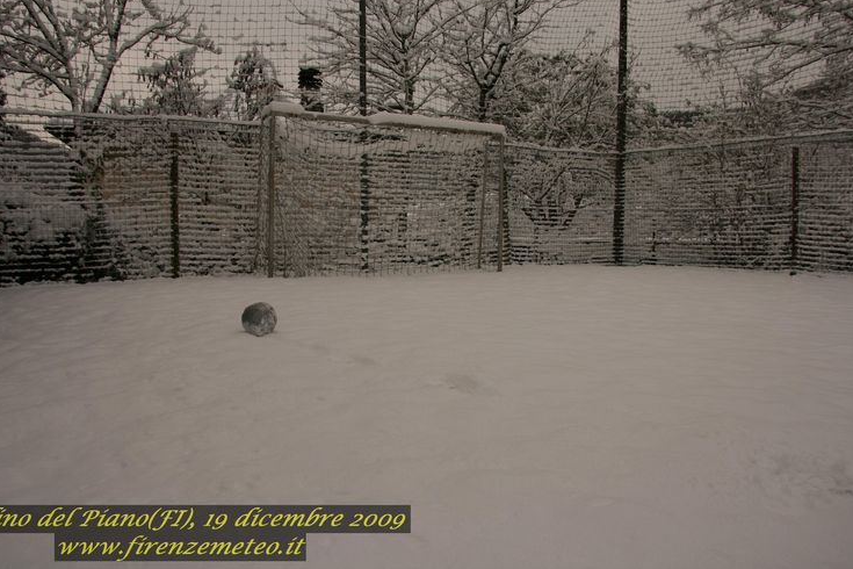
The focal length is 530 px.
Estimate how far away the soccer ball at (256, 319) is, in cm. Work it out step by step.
Edges: (240, 319), (277, 319)
Real span ≈ 23.1 cm
Span in pixels = 277 - 240 = 37 px
Depth = focal length · real span / span in pixels = 530 · 23.1 / 37 = 330.9 cm
